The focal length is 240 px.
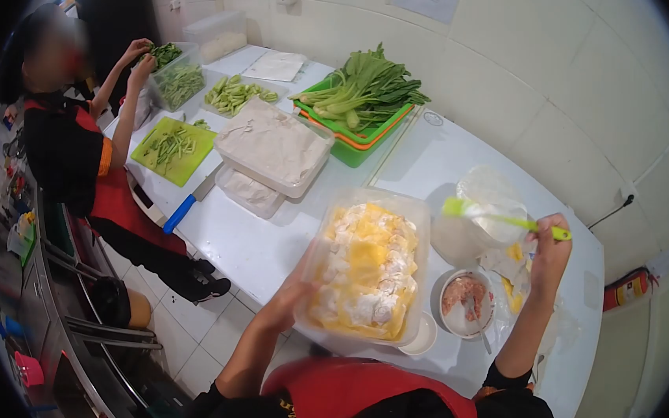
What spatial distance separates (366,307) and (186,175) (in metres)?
0.59

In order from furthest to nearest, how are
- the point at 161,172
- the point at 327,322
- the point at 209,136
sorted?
the point at 209,136
the point at 161,172
the point at 327,322

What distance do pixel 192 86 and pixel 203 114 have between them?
0.575ft

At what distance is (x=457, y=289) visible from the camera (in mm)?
437

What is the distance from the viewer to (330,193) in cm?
59.4

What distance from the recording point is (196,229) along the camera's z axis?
0.54 m

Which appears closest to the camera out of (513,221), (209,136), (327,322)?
(513,221)

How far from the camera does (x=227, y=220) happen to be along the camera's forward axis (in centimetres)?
55.9

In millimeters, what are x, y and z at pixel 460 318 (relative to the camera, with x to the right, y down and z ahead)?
(280, 247, 451)

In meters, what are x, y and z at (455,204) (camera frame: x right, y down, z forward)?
(0.178, -0.006, 0.328)

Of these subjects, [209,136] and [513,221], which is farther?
[209,136]

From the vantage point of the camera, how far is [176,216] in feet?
1.73

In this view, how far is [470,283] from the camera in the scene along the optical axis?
45.1 cm

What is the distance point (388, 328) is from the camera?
29.9cm

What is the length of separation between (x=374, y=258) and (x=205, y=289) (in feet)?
4.28

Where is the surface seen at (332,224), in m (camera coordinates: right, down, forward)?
(-0.003, 0.026, 0.409)

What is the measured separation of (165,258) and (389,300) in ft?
4.92

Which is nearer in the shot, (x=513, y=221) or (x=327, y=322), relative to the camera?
(x=513, y=221)

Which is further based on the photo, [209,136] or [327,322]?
[209,136]

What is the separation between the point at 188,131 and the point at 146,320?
1.35 metres

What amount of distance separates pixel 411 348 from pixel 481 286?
21.4 centimetres

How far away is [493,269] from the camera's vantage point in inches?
20.19

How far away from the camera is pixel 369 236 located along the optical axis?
1.191ft
